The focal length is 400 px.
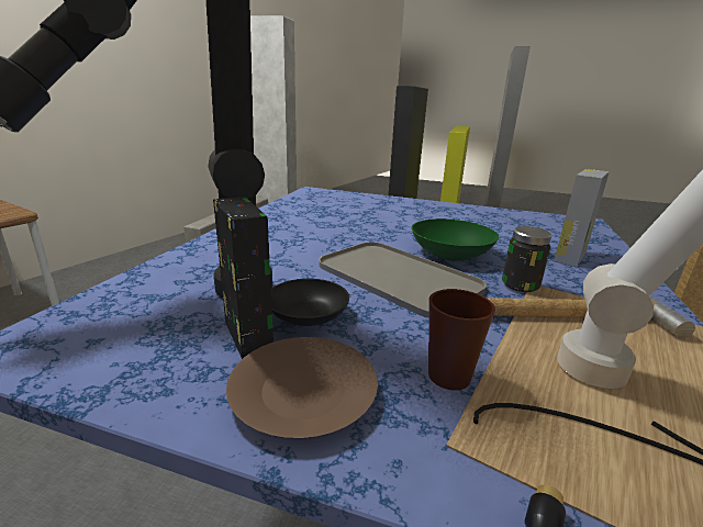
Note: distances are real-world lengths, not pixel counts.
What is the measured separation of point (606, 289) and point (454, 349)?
16.3 centimetres

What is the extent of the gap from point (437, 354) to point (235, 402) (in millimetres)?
204

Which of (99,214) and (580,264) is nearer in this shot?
(580,264)

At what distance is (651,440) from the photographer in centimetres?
35.7

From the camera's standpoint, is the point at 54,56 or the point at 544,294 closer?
the point at 54,56

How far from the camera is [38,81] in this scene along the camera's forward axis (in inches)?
18.14

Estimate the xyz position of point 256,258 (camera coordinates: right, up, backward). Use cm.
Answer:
(-9.9, 0.5, -41.5)

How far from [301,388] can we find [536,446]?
0.740 feet

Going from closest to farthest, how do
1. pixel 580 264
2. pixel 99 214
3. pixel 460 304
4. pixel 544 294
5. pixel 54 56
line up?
pixel 460 304
pixel 54 56
pixel 544 294
pixel 580 264
pixel 99 214

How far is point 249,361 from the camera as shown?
0.43 metres

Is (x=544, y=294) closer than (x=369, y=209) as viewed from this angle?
Yes

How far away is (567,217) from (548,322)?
0.28m

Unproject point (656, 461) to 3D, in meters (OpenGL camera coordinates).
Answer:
(0.263, -0.171, -0.342)

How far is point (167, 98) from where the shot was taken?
7.939 ft

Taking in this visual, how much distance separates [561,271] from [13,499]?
1.34 metres

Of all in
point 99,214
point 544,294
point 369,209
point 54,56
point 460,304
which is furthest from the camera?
point 99,214

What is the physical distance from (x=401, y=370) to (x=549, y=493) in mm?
186

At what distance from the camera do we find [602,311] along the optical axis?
1.316ft

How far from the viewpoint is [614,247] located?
860 millimetres

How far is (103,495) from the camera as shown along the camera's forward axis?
38.17 inches

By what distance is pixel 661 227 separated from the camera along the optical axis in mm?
372

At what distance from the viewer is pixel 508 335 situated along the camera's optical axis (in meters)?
0.52

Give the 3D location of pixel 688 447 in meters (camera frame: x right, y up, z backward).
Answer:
(0.304, -0.166, -0.358)
